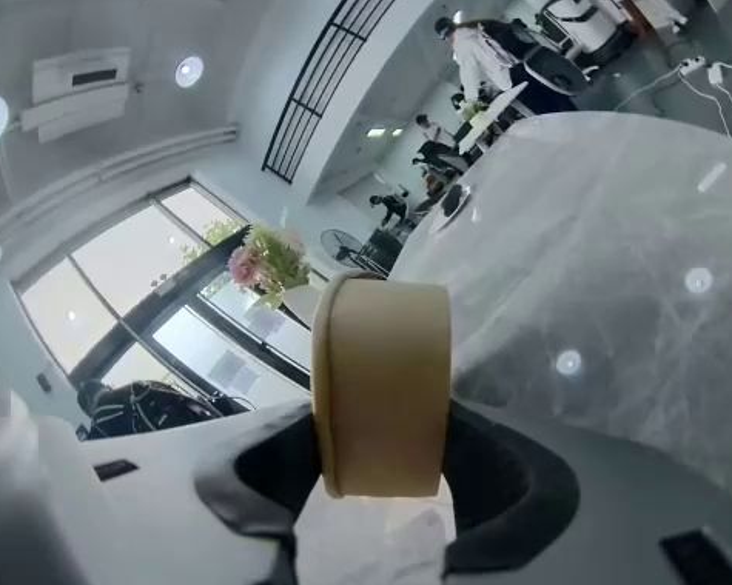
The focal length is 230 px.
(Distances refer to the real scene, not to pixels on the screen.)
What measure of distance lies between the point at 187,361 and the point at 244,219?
252.1 cm

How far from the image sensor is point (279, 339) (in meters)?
3.043

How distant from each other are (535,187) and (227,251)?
381.6 centimetres

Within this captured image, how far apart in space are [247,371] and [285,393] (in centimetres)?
53.3

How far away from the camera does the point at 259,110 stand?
142.30 inches

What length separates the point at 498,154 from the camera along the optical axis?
1.791 ft

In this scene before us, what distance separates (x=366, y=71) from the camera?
2.676 m

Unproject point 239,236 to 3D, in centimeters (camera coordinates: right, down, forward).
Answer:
(-205.5, -90.0, 352.0)

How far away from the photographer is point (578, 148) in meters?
0.215

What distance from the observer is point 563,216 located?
0.631 feet

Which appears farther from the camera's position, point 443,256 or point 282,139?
point 282,139

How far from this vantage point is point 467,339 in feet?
0.749

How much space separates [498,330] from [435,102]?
7.995 m

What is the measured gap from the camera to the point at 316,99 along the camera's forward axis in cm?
326.2

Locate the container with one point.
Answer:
[381,384]

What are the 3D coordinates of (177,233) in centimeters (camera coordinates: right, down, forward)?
(-289.3, -88.9, 303.0)

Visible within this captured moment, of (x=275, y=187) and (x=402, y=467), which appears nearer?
(x=402, y=467)

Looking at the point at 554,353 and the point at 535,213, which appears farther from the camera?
the point at 535,213
